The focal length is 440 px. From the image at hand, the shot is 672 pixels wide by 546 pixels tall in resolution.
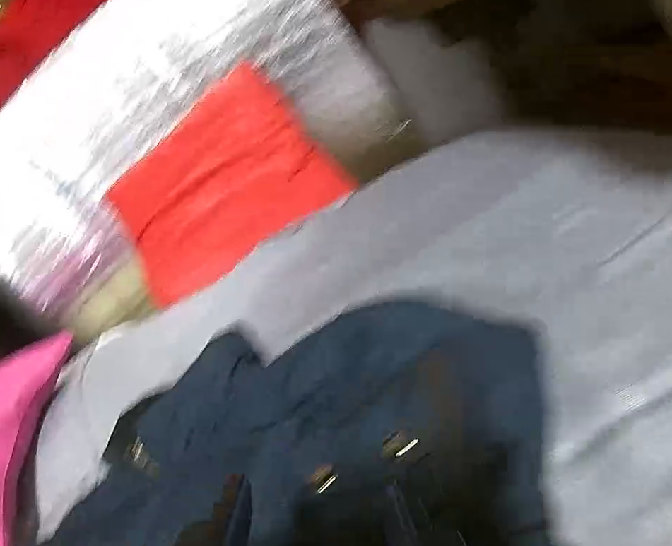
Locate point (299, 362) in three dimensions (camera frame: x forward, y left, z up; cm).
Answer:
(28.4, 2.4, -5.9)

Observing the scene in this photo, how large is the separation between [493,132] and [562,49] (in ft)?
1.449

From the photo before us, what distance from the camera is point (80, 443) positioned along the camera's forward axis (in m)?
0.492

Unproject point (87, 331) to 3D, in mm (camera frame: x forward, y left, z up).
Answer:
(962, 620, -121)

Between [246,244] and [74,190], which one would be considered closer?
[246,244]

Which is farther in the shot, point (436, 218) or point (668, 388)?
point (436, 218)

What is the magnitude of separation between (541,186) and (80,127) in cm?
83.9

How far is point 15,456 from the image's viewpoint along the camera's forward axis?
456 millimetres

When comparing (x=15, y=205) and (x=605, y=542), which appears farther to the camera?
(x=15, y=205)

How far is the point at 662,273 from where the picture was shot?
22.7 cm

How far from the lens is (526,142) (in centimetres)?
46.3

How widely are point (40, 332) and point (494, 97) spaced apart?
1.222 metres

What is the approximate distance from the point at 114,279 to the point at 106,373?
43.2cm

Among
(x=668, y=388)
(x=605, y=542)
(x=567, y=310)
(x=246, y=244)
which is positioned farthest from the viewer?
(x=246, y=244)

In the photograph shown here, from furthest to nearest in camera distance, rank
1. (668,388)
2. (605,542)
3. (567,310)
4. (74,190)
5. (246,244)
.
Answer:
1. (74,190)
2. (246,244)
3. (567,310)
4. (668,388)
5. (605,542)

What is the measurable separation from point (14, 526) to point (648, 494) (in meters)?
0.743

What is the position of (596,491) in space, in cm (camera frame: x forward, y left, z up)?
(15.7, -12.4, -9.3)

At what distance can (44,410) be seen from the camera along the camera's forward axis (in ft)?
1.823

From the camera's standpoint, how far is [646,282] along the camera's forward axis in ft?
0.753

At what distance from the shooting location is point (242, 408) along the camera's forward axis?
0.956ft

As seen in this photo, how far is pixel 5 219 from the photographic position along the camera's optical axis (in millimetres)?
788

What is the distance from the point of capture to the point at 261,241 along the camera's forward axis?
67.9 centimetres

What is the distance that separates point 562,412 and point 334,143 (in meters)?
0.763
